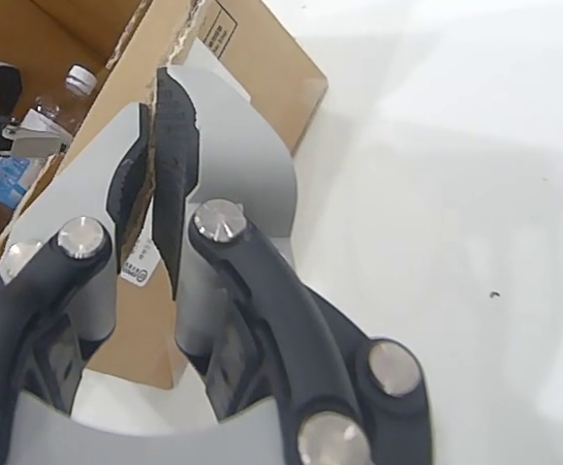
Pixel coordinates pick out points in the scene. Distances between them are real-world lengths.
| the point at x=506, y=464 distance from the point at x=507, y=34 | 221 mm |
| farther object (the point at x=498, y=181 | the point at x=402, y=81) | the point at x=402, y=81 |
| viewer distance to the point at x=506, y=464 | 248 mm |
| the point at x=507, y=34 z distance from camera | 308 mm |
| the point at x=475, y=438 depth (from camera) | 256 mm |
